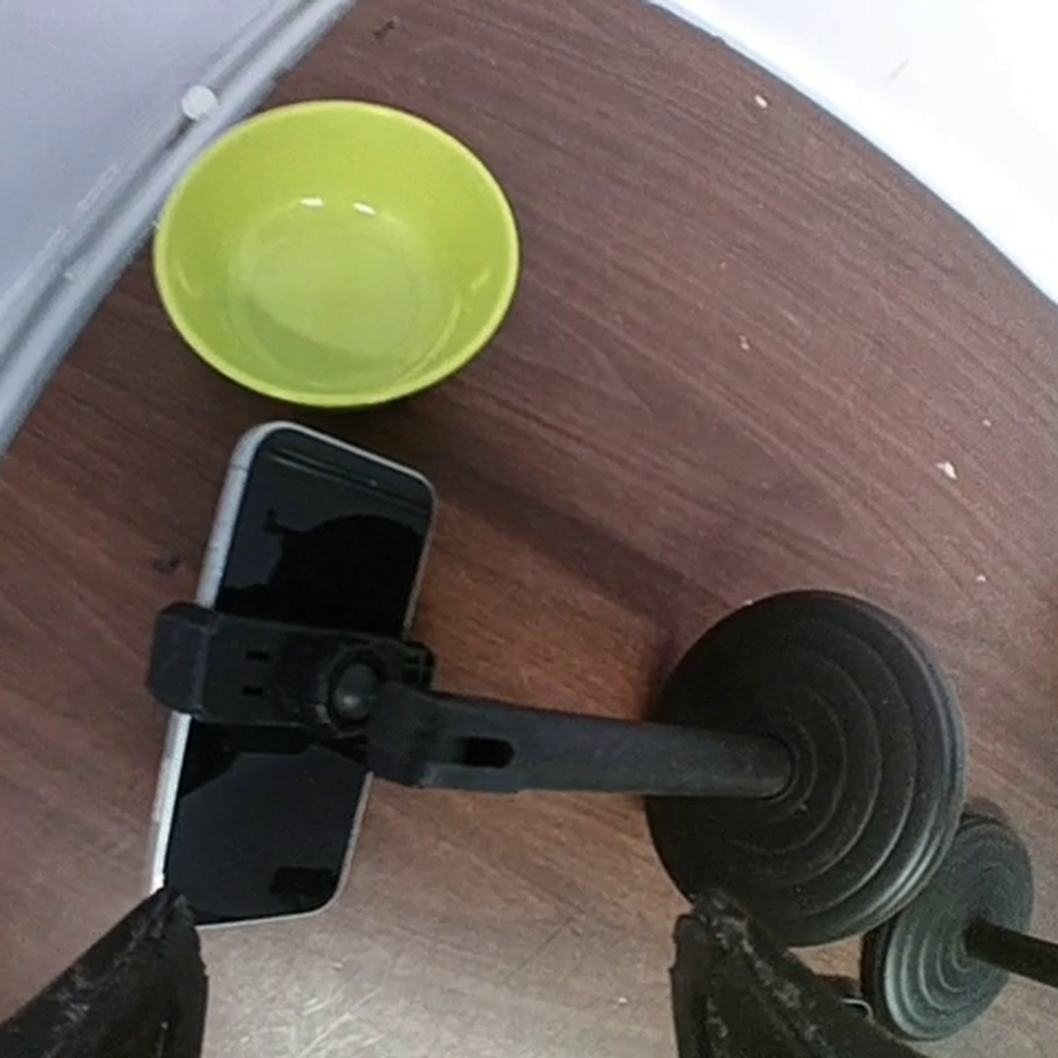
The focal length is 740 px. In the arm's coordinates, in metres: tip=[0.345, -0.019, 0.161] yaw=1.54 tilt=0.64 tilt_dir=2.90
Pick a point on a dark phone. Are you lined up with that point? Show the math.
Dark phone: at (327, 530)
Spot straight below the gripper: (372, 800)
Gap right in the picture: about -0.016 m
Gap up in the picture: about 0.080 m
Picture right, in the arm's axes = (cos(yaw), sin(yaw)) = (cos(1.54), sin(1.54)) = (0.031, 1.000)
Picture up, in the arm's axes = (-sin(yaw), cos(yaw)) = (-1.000, 0.031)
Move = gap right * picture right + gap up * picture up = -0.016 * (0.031, 1.000) + 0.080 * (-1.000, 0.031) = (-0.080, -0.014) m
Target = tip + move = (0.345, -0.019) + (-0.080, -0.014) = (0.265, -0.033) m
Distance to move = sqrt((-0.080)^2 + (-0.014)^2) = 0.081 m
Lined up (within 0.02 m)? 0.081 >= 0.02, so no
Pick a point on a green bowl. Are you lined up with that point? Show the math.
Green bowl: at (336, 252)
Spot straight below the gripper: (372, 800)
Gap right in the picture: about -0.018 m
Gap up in the picture: about 0.191 m
Picture right, in the arm's axes = (cos(yaw), sin(yaw)) = (cos(1.54), sin(1.54)) = (0.031, 1.000)
Picture up, in the arm's axes = (-sin(yaw), cos(yaw)) = (-1.000, 0.031)
Move = gap right * picture right + gap up * picture up = -0.018 * (0.031, 1.000) + 0.191 * (-1.000, 0.031) = (-0.192, -0.012) m
Target = tip + move = (0.345, -0.019) + (-0.192, -0.012) = (0.153, -0.031) m
Distance to move = sqrt((-0.192)^2 + (-0.012)^2) = 0.192 m
Lined up (within 0.02 m)? 0.192 >= 0.02, so no
